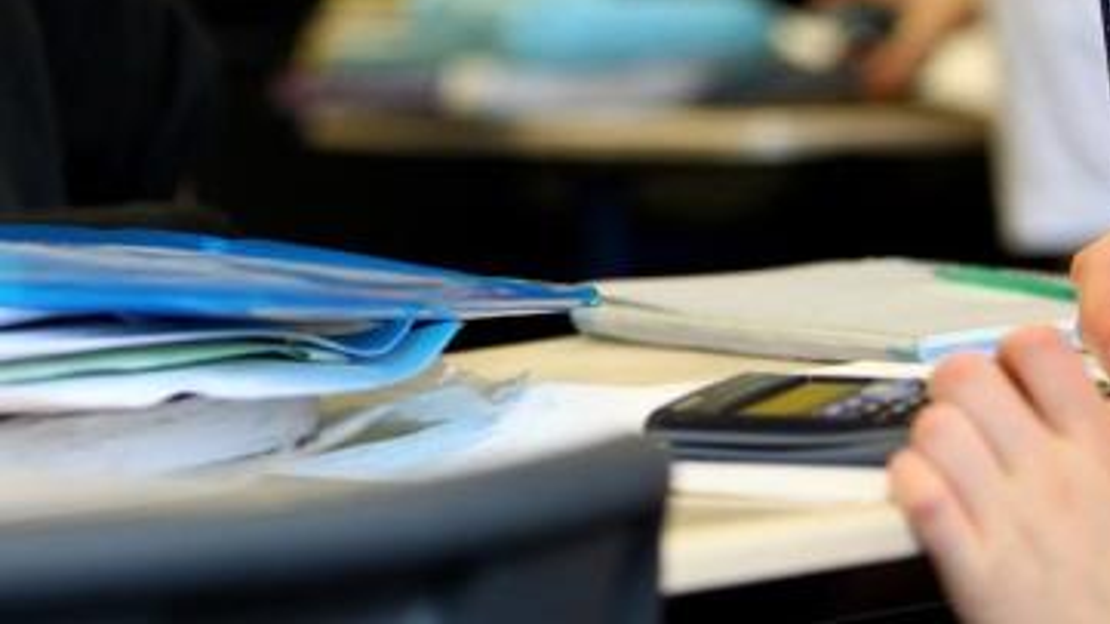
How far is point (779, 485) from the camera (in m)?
1.478
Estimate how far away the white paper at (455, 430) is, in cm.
163.1
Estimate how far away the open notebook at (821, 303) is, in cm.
177.0
